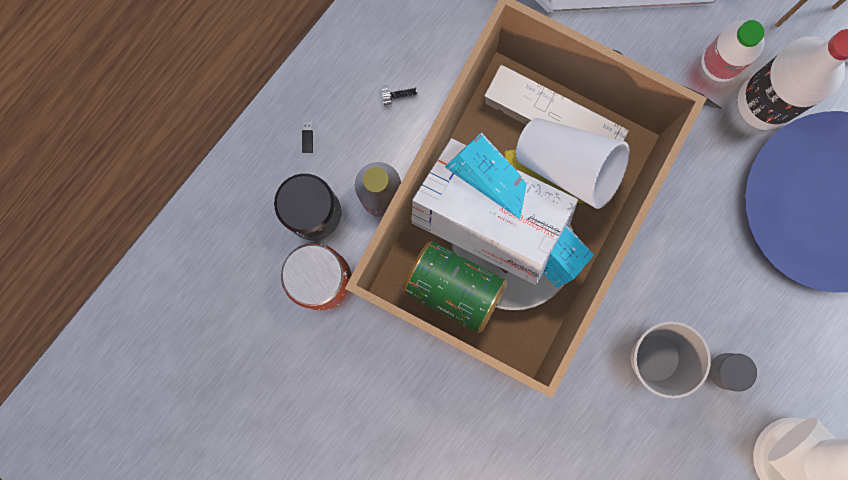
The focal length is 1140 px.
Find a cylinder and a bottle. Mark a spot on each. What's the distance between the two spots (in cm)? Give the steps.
Cylinder: at (733, 372), depth ≈ 142.6 cm
Bottle: at (377, 187), depth ≈ 134.6 cm
Gap across the image ≈ 49.6 cm
Depth gap = 142.6 - 134.6 = 8.0 cm
Total distance = sqrt(gap across the image^2 + depth gap^2) = sqrt(49.6^2 + 8.0^2) = 50.2 cm
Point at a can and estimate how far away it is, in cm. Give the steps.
Location: (454, 286)
Opposite edges: (413, 264), (494, 308)
Size in the image = sqrt((494 - 413)^2 + (308 - 264)^2) = 92 px
Real size ≈ 11.0 cm
Distance = focal length * real size / size in the image = 1140 * 11.0 / 92 = 136.3 cm
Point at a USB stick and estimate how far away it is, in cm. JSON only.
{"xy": [307, 137], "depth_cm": 150.6}
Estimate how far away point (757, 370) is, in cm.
147.9
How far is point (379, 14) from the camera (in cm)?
152.6
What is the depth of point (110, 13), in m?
2.19
